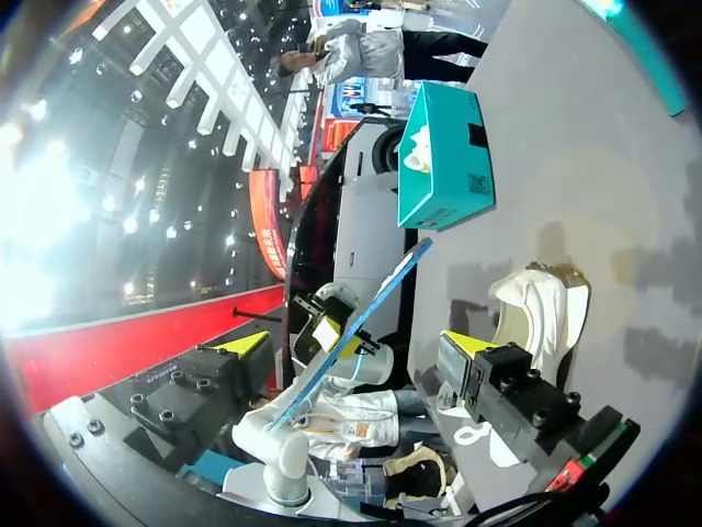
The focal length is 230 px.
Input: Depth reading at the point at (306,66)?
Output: about 1109 mm
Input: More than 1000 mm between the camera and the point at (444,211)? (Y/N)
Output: N
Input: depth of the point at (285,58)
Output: about 1014 mm
